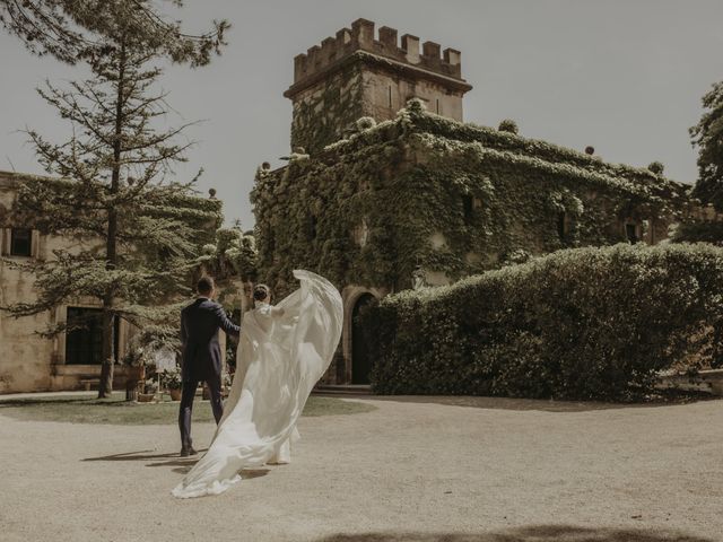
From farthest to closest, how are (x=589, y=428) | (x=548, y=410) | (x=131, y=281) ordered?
(x=131, y=281), (x=548, y=410), (x=589, y=428)

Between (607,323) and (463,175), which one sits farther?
(463,175)

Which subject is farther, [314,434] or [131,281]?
[131,281]

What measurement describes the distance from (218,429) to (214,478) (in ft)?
2.89

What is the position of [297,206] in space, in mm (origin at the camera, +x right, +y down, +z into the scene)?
(-2234, -2273, 24984)

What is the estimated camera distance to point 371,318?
19.0 m

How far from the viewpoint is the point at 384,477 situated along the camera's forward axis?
592 cm

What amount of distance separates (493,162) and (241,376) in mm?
17299

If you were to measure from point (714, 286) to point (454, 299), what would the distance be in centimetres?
573

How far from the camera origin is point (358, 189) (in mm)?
22641

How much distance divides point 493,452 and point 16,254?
884 inches

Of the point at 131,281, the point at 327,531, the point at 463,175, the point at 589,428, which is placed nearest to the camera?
the point at 327,531

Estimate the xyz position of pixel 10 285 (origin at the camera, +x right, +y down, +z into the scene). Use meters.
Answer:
(-12.27, 0.49, 24.97)

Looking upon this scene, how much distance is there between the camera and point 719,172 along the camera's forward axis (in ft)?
75.5

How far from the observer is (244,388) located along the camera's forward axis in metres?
6.54

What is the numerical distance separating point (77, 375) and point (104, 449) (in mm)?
18935

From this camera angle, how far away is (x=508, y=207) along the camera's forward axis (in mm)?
22719

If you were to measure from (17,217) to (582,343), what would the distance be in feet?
62.6

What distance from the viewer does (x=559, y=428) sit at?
30.7ft

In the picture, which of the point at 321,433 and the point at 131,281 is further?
the point at 131,281

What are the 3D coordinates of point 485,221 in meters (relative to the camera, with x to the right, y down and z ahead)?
(3.82, -1.52, 22.06)

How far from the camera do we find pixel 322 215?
23.9m

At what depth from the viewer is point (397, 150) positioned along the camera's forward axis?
2144 centimetres
